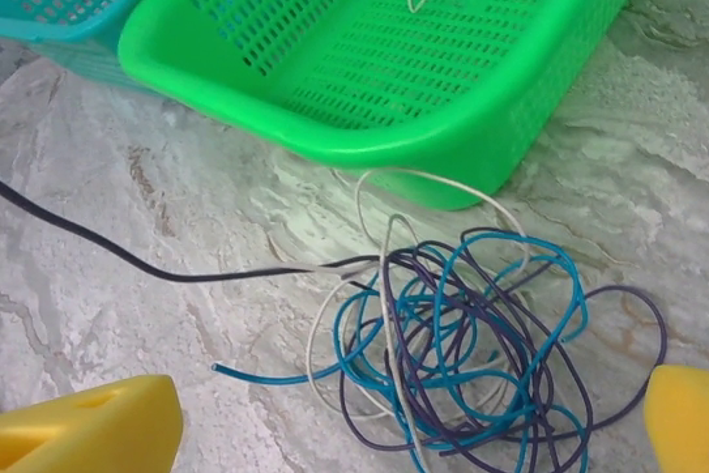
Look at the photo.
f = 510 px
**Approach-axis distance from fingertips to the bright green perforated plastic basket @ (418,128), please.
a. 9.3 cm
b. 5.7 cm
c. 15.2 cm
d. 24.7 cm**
a

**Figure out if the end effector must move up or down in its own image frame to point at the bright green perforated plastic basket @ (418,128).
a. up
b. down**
a

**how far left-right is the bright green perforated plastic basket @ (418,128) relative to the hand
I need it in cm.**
0.3 cm to the right.

